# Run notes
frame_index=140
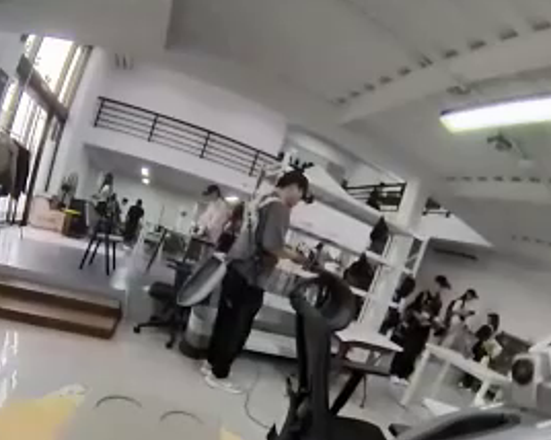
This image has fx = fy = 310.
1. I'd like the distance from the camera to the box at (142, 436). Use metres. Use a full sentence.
The z-distance from the camera to the box at (142, 436) is 0.34 meters.
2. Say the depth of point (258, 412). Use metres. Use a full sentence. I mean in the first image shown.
In camera coordinates, point (258, 412) has a depth of 1.86 meters.
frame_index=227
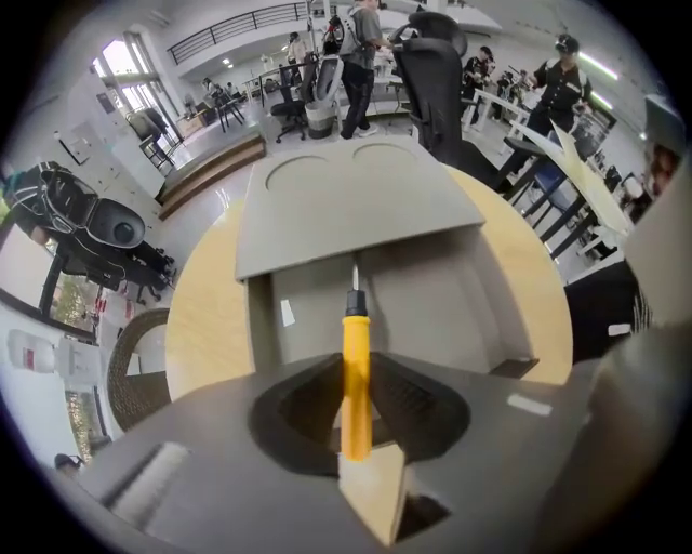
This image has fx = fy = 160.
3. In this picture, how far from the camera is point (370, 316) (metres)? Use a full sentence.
The distance from the camera to point (370, 316) comes out to 0.15 meters.
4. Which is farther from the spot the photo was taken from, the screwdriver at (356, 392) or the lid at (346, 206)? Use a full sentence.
Of the pair the screwdriver at (356, 392) and the lid at (346, 206), the one farther out is the lid.
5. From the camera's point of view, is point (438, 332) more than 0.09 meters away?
yes
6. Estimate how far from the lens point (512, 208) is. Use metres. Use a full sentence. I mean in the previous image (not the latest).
The depth of point (512, 208) is 3.59 meters.
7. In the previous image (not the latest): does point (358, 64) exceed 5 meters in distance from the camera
no
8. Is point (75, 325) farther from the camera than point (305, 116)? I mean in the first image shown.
no
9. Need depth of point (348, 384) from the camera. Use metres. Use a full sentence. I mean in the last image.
Seen from the camera, point (348, 384) lies at a depth of 0.10 meters.
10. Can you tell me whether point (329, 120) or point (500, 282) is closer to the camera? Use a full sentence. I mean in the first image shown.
In the comparison between point (329, 120) and point (500, 282), the closer to the camera is point (329, 120).
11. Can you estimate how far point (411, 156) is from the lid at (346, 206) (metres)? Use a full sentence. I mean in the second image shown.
From the lid at (346, 206) to point (411, 156) it is 0.13 meters.
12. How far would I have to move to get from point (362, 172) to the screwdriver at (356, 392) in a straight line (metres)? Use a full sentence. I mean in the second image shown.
Going straight from point (362, 172) to the screwdriver at (356, 392) covers 0.21 meters.
